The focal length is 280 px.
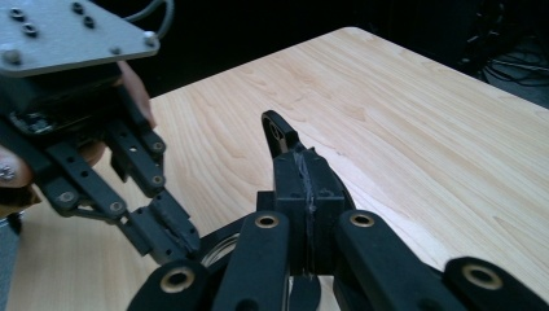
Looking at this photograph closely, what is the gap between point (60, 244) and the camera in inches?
11.44

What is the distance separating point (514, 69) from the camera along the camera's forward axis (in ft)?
4.720

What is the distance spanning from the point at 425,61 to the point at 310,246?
46.6cm

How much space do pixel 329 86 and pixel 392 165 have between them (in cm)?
17.5

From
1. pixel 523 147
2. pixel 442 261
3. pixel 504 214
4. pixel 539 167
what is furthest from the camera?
pixel 523 147

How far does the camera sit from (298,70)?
1.551 ft

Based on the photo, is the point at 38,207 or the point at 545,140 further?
the point at 38,207

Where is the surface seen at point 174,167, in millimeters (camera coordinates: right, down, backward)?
(-124, 16, -350)

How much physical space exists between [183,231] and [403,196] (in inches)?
8.60

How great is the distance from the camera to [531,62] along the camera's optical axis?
1.455 metres

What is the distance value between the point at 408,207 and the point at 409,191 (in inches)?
0.82

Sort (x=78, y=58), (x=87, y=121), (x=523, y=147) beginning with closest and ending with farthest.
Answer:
(x=78, y=58) → (x=87, y=121) → (x=523, y=147)

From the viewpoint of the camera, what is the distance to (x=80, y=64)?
0.124 meters

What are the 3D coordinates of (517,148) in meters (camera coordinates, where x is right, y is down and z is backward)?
(0.266, -0.007, -0.305)

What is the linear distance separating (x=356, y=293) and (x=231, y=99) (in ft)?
1.319

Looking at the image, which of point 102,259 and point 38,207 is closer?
point 102,259

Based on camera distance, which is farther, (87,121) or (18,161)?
(87,121)

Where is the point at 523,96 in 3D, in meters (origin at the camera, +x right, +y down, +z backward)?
(1.157, -0.272, -1.295)

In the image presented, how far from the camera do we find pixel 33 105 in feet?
0.428

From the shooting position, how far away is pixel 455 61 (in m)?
1.291

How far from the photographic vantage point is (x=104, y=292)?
25.0 centimetres

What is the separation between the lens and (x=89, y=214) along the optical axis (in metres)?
0.143

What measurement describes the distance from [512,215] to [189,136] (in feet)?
1.204
